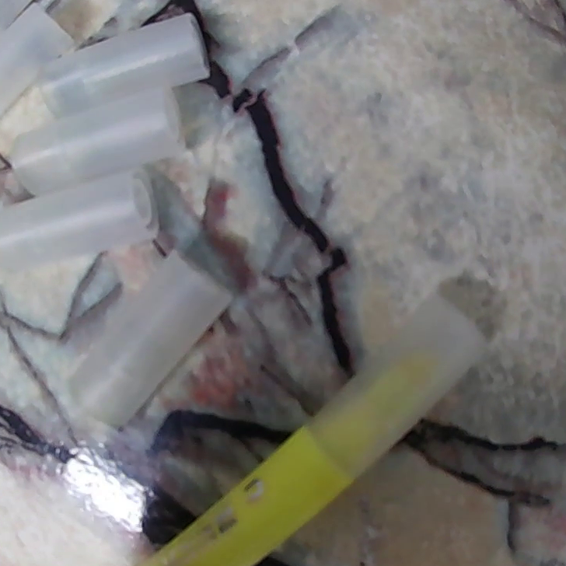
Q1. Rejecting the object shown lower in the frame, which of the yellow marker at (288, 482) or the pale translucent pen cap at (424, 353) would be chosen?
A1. The pale translucent pen cap.

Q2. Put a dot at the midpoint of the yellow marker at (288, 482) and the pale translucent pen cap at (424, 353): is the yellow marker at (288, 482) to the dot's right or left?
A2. Left.

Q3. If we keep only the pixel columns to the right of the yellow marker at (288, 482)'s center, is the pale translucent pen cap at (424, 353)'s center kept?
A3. Yes.

